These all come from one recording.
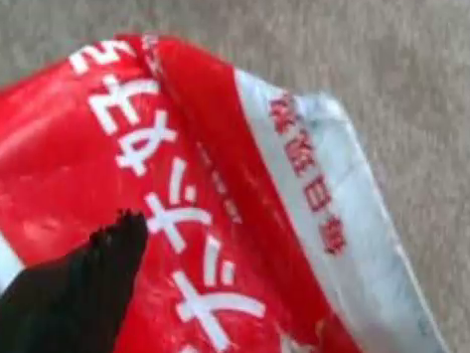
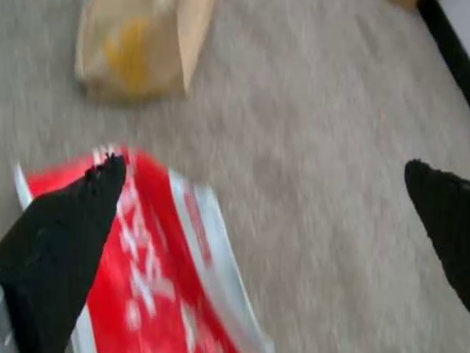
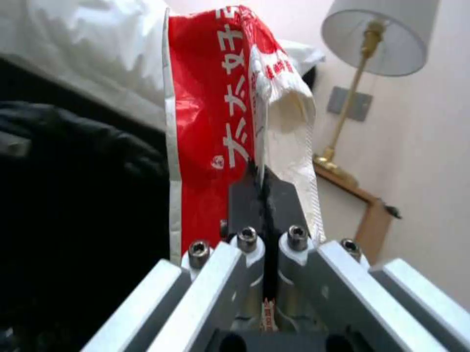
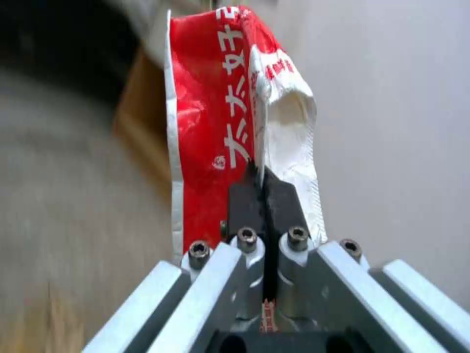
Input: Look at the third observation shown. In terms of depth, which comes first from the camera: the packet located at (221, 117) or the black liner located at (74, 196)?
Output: the packet
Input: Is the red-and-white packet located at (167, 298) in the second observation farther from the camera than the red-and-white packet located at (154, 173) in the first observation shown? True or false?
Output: true
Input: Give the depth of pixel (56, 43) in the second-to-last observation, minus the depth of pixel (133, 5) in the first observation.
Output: 220 millimetres
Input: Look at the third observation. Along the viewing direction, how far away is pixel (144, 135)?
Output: about 649 millimetres
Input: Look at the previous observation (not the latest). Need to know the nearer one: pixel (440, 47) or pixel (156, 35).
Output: pixel (156, 35)
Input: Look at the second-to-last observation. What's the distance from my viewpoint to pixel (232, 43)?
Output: about 164 millimetres
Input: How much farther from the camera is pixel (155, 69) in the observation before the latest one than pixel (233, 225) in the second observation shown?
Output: 270 millimetres
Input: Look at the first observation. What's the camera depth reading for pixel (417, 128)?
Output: about 259 millimetres
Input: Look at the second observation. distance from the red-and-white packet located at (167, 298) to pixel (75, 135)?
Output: about 110 millimetres
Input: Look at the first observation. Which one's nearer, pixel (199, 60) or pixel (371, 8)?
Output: pixel (199, 60)
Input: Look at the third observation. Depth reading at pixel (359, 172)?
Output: about 1006 millimetres
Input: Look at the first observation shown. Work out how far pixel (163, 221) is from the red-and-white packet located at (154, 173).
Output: about 12 millimetres
